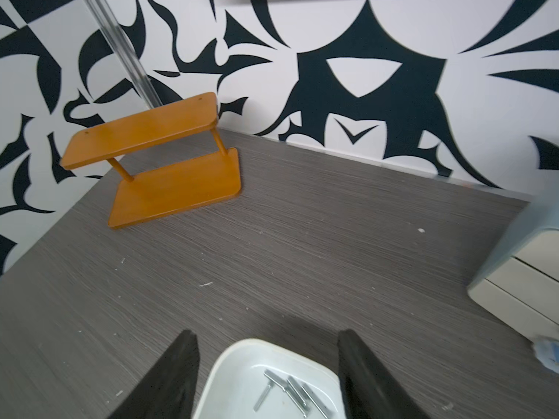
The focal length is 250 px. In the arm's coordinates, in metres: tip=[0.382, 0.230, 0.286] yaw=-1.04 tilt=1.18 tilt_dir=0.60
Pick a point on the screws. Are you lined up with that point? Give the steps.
Screws: at (291, 391)
Where the gripper would land if it went straight down: (312, 399)
Error right in the picture ≈ -0.026 m
Error up in the picture ≈ 0.007 m
Picture right, in the arm's axes = (cos(yaw), sin(yaw)) = (cos(-1.04), sin(-1.04)) = (0.506, -0.862)
Picture up, in the arm's axes = (-sin(yaw), cos(yaw)) = (0.862, 0.506)
Move = error right × picture right + error up × picture up = -0.026 × (0.506, -0.862) + 0.007 × (0.862, 0.506) = (-0.007, 0.026) m
Target = tip + move = (0.382, 0.230) + (-0.007, 0.026) = (0.375, 0.256) m
Distance to move = √((-0.007)² + 0.026²) = 0.027 m
Lined up (within 0.02 m)? 0.027 ≥ 0.02, so no
